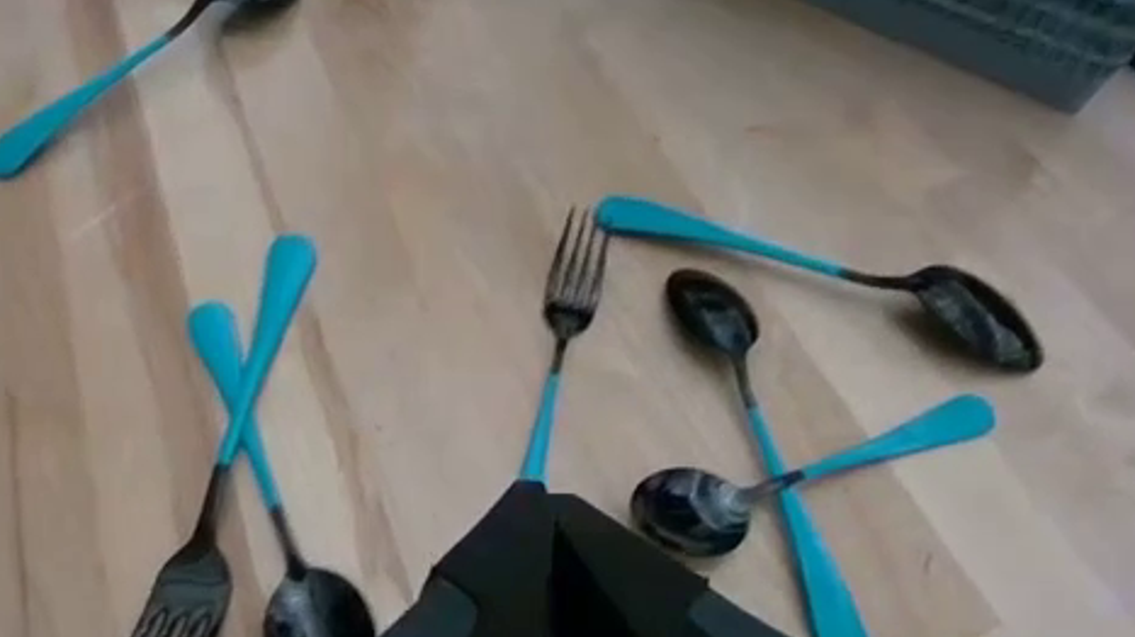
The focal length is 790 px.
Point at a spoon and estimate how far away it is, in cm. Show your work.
Pixel: (983, 322)
Edge pixels: (633, 197), (1037, 338)
Span in the image = sqrt((1037 - 633)**2 + (338 - 197)**2) = 428 px
True span ~ 18.1 cm
Depth = focal length * true span / span in the image = 790 * 18.1 / 428 = 33.4 cm
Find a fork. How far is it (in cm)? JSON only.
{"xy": [572, 297], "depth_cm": 33.3}
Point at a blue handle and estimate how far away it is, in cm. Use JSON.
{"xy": [20, 144], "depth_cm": 35.7}
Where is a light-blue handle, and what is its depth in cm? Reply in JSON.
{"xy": [630, 217], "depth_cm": 35.7}
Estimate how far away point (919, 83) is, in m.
0.430
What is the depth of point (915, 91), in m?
0.426
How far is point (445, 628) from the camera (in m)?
0.064
